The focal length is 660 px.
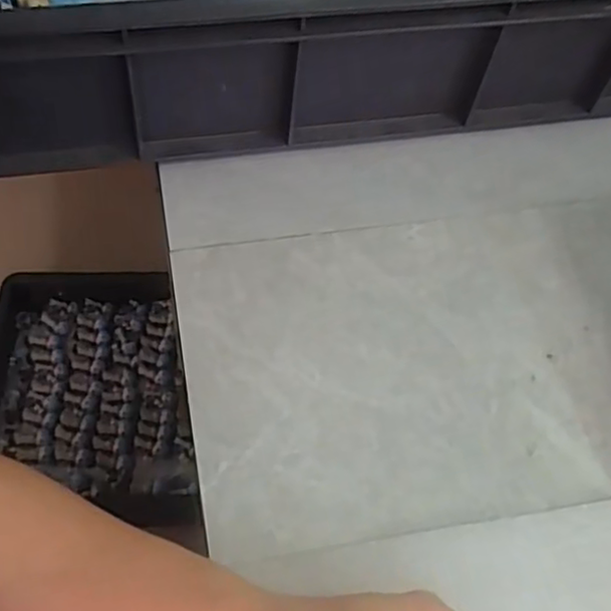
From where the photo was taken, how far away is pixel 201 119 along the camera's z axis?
0.441 meters

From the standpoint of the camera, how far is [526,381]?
1.280ft

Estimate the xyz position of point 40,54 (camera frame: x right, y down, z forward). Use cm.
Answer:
(-14.8, -14.0, 34.8)

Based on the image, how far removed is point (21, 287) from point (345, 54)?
3.043 ft

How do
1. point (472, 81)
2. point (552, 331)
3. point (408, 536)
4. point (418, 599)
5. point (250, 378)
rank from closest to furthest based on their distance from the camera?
point (418, 599) → point (408, 536) → point (250, 378) → point (552, 331) → point (472, 81)

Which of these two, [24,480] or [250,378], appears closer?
[24,480]

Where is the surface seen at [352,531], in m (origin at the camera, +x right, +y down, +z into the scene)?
(0.022, 0.111, 0.334)

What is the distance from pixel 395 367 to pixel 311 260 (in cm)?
8.9

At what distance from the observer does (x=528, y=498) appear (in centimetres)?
35.3

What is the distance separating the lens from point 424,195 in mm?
464

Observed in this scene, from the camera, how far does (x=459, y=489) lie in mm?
352

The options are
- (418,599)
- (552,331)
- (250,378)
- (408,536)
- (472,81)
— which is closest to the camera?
(418,599)

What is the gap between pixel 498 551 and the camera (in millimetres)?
330

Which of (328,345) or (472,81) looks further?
(472,81)

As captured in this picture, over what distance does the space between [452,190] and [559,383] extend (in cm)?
15.4

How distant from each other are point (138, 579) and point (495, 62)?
1.256 feet

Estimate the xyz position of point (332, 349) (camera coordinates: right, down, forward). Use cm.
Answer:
(1.5, 2.5, 38.7)

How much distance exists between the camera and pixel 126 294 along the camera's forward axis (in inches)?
47.84

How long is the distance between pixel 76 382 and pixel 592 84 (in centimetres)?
92.0

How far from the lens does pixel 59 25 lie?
34.3cm

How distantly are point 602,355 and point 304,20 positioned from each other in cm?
26.6

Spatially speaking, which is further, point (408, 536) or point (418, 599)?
point (408, 536)

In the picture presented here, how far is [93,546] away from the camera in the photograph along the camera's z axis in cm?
28.1
